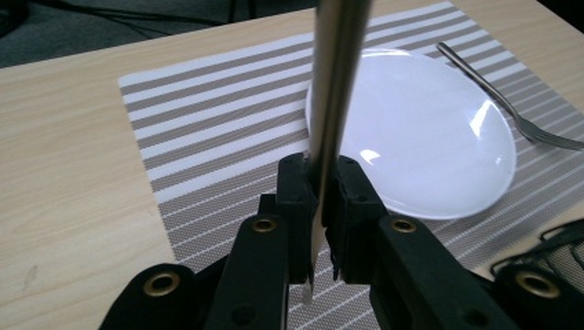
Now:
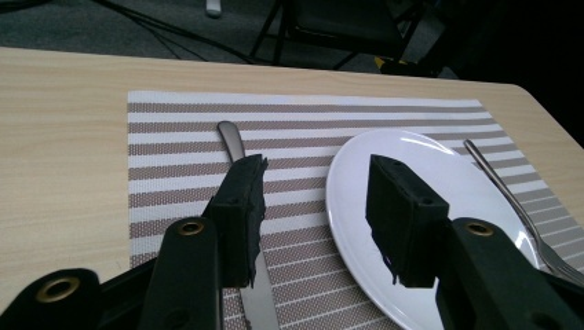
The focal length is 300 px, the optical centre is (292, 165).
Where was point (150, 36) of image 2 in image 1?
[128, 30]
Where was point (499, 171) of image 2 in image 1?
[475, 64]
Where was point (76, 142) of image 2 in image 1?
[89, 130]
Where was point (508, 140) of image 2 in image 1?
[484, 33]
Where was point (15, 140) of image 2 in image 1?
[42, 140]
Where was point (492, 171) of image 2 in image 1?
[467, 66]
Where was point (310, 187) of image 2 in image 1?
[295, 119]
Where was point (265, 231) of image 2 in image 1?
[262, 163]
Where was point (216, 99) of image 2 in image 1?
[195, 65]
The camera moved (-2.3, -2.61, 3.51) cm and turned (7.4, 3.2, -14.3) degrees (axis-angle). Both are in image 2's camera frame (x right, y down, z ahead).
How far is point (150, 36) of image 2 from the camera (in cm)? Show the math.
Same point in image 1: (128, 30)
Lens distortion: small
Without the rotation = (128, 30) rotated by (-7.4, -3.2, 14.3) degrees = (149, 34)
Disparity in y = 34 - 36 = -2 px, too small to triangulate
Depth ≈ 129.0 cm
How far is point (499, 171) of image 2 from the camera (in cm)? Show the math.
Same point in image 1: (475, 64)
Lens distortion: small
Without the rotation = (475, 64) rotated by (-7.4, -3.2, 14.3) degrees = (462, 151)
Disparity in x = 462 - 499 = -37 px
Pixels from centre = 462 - 292 = 170 px
Depth = (focal length * move right - pixels from centre * move ahead) / disparity = (300 * (-2.3) - 170 * 3.51) / (-37) = (-690 - 596.7) / (-37) = -1286.7 / (-37) = 34.8 cm
